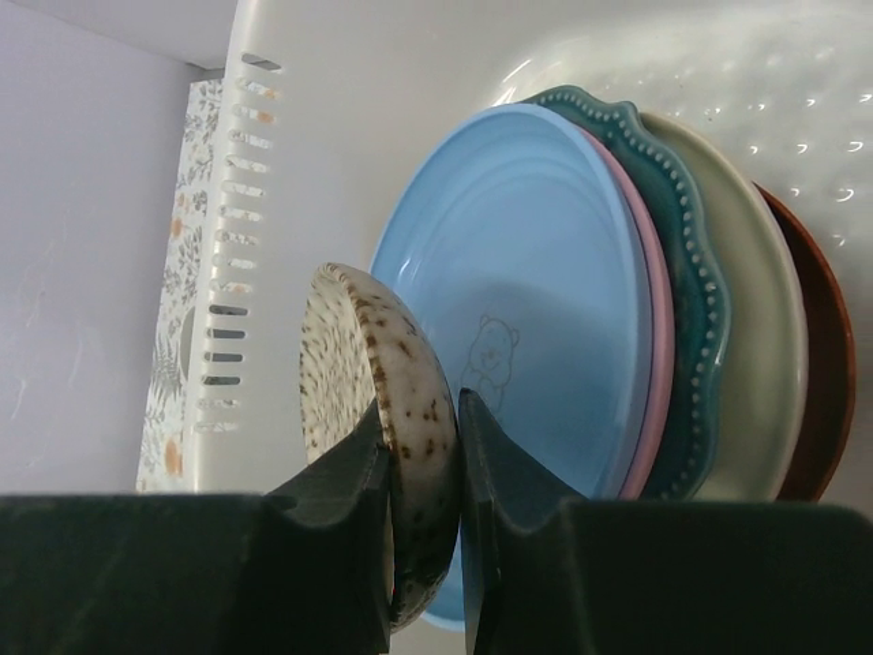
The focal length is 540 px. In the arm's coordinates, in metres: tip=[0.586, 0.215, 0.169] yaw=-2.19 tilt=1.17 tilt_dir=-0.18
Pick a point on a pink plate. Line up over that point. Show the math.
Pink plate: pixel (662, 299)
Where the gripper would land: (549, 400)
Error right in the picture ≈ 0.050 m
Error up in the picture ≈ 0.027 m
Picture right, in the arm's axes = (cos(yaw), sin(yaw)) = (cos(-2.19), sin(-2.19)) = (-0.580, -0.814)
Picture up, in the arm's axes = (-sin(yaw), cos(yaw)) = (0.814, -0.580)
Move = error right × picture right + error up × picture up = 0.050 × (-0.580, -0.814) + 0.027 × (0.814, -0.580) = (-0.007, -0.056) m
Target = tip + move = (0.586, 0.215) + (-0.007, -0.056) = (0.579, 0.159) m
Length of the move = √((-0.007)² + (-0.056)²) = 0.056 m
Already lined up (within 0.02 m)? 0.056 ≥ 0.02, so no
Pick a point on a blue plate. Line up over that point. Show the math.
Blue plate: pixel (510, 251)
Where the gripper would land: (549, 400)
Error right in the picture ≈ -0.020 m
Error up in the picture ≈ 0.059 m
Picture right, in the arm's axes = (cos(yaw), sin(yaw)) = (cos(-2.19), sin(-2.19)) = (-0.580, -0.814)
Picture up, in the arm's axes = (-sin(yaw), cos(yaw)) = (0.814, -0.580)
Move = error right × picture right + error up × picture up = -0.020 × (-0.580, -0.814) + 0.059 × (0.814, -0.580) = (0.060, -0.018) m
Target = tip + move = (0.586, 0.215) + (0.060, -0.018) = (0.646, 0.197) m
Length of the move = √(0.060² + (-0.018)²) = 0.063 m
Already lined up (within 0.02 m)? 0.063 ≥ 0.02, so no
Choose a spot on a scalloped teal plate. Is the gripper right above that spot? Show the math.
Scalloped teal plate: pixel (656, 169)
Where the gripper would land: (549, 400)
Error right in the picture ≈ 0.044 m
Error up in the picture ≈ 0.071 m
Picture right, in the arm's axes = (cos(yaw), sin(yaw)) = (cos(-2.19), sin(-2.19)) = (-0.580, -0.814)
Picture up, in the arm's axes = (-sin(yaw), cos(yaw)) = (0.814, -0.580)
Move = error right × picture right + error up × picture up = 0.044 × (-0.580, -0.814) + 0.071 × (0.814, -0.580) = (0.032, -0.077) m
Target = tip + move = (0.586, 0.215) + (0.032, -0.077) = (0.618, 0.138) m
Length of the move = √(0.032² + (-0.077)²) = 0.083 m
Lined up (within 0.02 m)? 0.083 ≥ 0.02, so no
